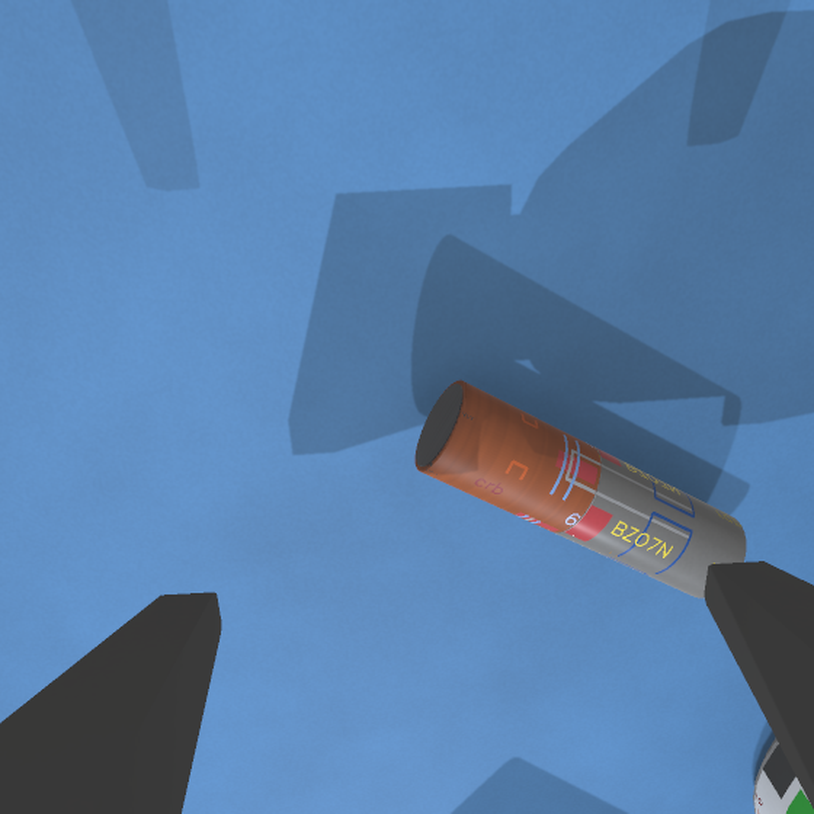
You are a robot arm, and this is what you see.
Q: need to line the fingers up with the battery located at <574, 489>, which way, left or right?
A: right
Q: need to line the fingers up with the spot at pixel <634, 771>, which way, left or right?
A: right
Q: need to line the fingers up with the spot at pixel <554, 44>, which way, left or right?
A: right
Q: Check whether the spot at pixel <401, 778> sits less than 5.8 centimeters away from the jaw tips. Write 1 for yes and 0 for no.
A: 0
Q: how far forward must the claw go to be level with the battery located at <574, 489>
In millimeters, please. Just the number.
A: 19
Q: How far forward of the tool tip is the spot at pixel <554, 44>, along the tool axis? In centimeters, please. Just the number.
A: 3.4
